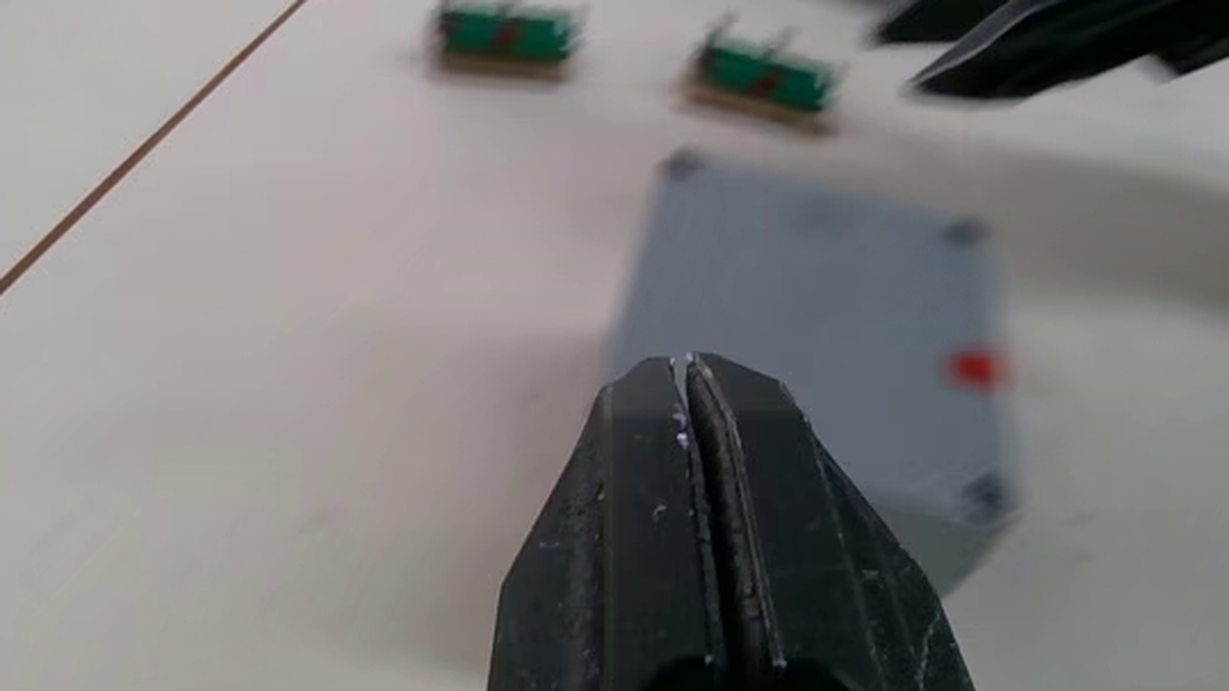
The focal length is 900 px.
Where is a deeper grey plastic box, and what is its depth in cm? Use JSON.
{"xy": [851, 297], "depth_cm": 17.7}
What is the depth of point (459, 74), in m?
0.29
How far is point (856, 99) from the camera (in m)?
0.32
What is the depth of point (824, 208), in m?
0.19
